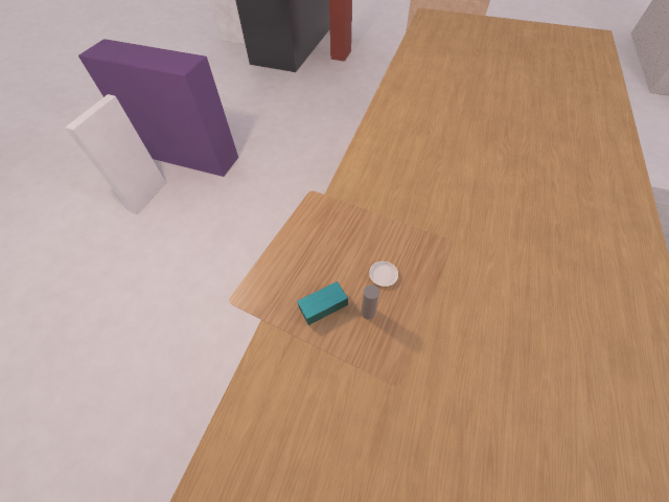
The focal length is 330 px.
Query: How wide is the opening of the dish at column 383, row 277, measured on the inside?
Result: 5.4 cm.
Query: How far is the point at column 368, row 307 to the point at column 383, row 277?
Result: 10.4 cm.
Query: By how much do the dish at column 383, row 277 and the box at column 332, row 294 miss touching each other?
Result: 6.5 cm.
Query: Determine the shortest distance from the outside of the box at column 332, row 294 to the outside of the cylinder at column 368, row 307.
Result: 2.7 cm.
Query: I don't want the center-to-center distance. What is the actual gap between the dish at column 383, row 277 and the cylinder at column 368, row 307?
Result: 4.4 cm.
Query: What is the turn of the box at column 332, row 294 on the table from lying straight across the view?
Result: 29 degrees.
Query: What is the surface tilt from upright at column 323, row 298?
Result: 90 degrees.
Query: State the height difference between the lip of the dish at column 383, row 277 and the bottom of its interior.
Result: 0.7 cm.
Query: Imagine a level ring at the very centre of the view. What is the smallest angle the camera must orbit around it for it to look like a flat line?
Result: 55 degrees.
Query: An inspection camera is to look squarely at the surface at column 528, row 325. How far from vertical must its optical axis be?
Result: 0 degrees.
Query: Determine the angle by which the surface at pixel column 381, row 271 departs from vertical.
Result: 89 degrees.
